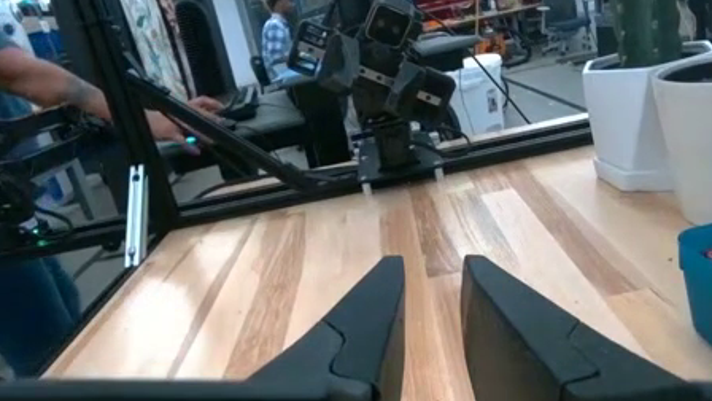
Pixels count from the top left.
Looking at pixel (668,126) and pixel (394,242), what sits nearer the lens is pixel (668,126).
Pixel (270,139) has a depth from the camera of 1.137 m.
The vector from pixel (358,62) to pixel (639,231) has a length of 0.345 m.
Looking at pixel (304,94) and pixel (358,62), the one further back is pixel (304,94).
